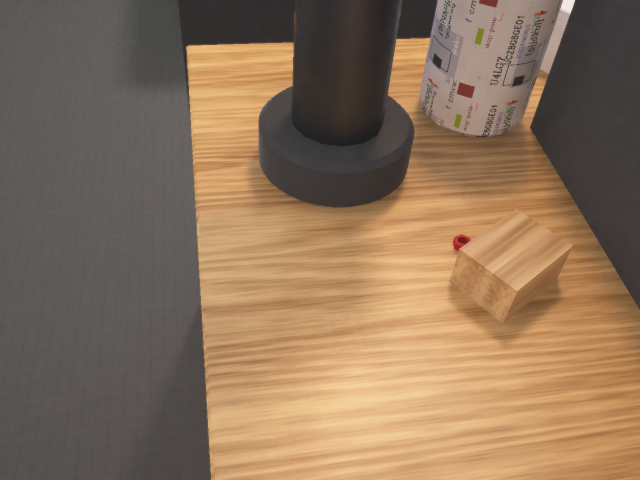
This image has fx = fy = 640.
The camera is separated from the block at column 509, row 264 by 13.3 in.
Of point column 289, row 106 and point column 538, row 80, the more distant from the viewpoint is point column 538, row 80.
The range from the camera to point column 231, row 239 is 14.8 in.
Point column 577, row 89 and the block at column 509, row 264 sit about 5.7 in from each other.
